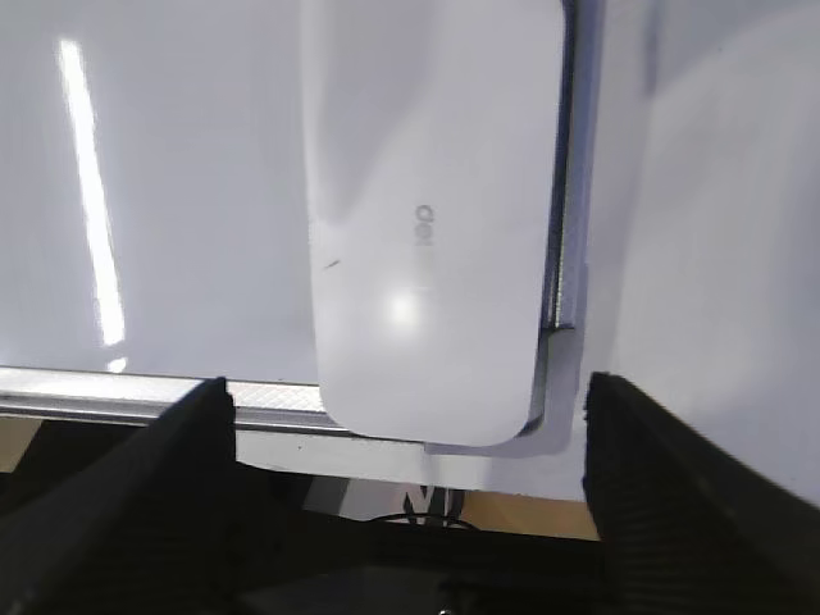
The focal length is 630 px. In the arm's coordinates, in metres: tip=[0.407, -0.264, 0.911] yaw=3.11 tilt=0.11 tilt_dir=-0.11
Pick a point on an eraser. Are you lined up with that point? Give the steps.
Eraser: at (431, 218)
Spot straight below the gripper: (423, 306)
Gap right in the image ≈ 0.001 m
Gap up in the image ≈ 0.024 m
Image right, in the arm's axes = (cos(yaw), sin(yaw)) = (cos(3.11), sin(3.11)) = (-1.000, 0.032)
Image up, in the arm's axes = (-sin(yaw), cos(yaw)) = (-0.032, -1.000)
Move = gap right · image right + gap up · image up = 0.001 · (-1.000, 0.032) + 0.024 · (-0.032, -1.000) = (-0.002, -0.024) m
Goal = tip + move = (0.407, -0.264) + (-0.002, -0.024) = (0.405, -0.288) m
Distance to move = √((-0.002)² + (-0.024)²) = 0.024 m
Lined up (within 0.02 m)? 0.024 ≥ 0.02, so no
